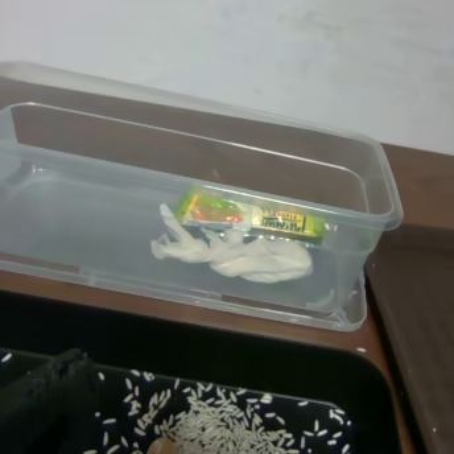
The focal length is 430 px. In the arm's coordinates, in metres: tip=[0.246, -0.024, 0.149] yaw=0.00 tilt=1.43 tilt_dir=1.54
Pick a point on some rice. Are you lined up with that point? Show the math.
Rice: pixel (235, 421)
Going straight down, the gripper lands: below the picture
Offset right in the picture ≈ 0.011 m
Offset up in the picture ≈ 0.074 m
Picture right, in the arm's axes = (cos(yaw), sin(yaw)) = (cos(0.00), sin(0.00)) = (1.000, 0.000)
Picture up, in the arm's axes = (-sin(yaw), cos(yaw)) = (0.000, 1.000)
Move = offset right · picture right + offset up · picture up = 0.011 · (1.000, 0.000) + 0.074 · (0.000, 1.000) = (0.011, 0.074) m
Target = tip + move = (0.246, -0.024) + (0.011, 0.074) = (0.257, 0.050) m
Length of the move = √(0.011² + 0.074²) = 0.075 m
Lined up (within 0.02 m)? 0.075 ≥ 0.02, so no
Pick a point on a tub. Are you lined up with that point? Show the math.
Tub: pixel (156, 124)
Going straight down, the gripper lands: below the picture
Offset right in the picture ≈ -0.089 m
Offset up in the picture ≈ 0.293 m
Picture right, in the arm's axes = (cos(yaw), sin(yaw)) = (cos(0.00), sin(0.00)) = (1.000, 0.000)
Picture up, in the arm's axes = (-sin(yaw), cos(yaw)) = (0.000, 1.000)
Move = offset right · picture right + offset up · picture up = -0.089 · (1.000, 0.000) + 0.293 · (0.000, 1.000) = (-0.089, 0.293) m
Target = tip + move = (0.246, -0.024) + (-0.089, 0.293) = (0.157, 0.269) m
Length of the move = √((-0.089)² + 0.293²) = 0.306 m
Lined up (within 0.02 m)? 0.306 ≥ 0.02, so no
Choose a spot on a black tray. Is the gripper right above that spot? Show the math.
Black tray: pixel (116, 335)
Going straight down, the gripper lands: below the picture
Offset right in the picture ≈ -0.064 m
Offset up in the picture ≈ 0.104 m
Picture right, in the arm's axes = (cos(yaw), sin(yaw)) = (cos(0.00), sin(0.00)) = (1.000, 0.000)
Picture up, in the arm's axes = (-sin(yaw), cos(yaw)) = (0.000, 1.000)
Move = offset right · picture right + offset up · picture up = -0.064 · (1.000, 0.000) + 0.104 · (0.000, 1.000) = (-0.064, 0.104) m
Target = tip + move = (0.246, -0.024) + (-0.064, 0.104) = (0.182, 0.080) m
Length of the move = √((-0.064)² + 0.104²) = 0.122 m
Lined up (within 0.02 m)? 0.122 ≥ 0.02, so no
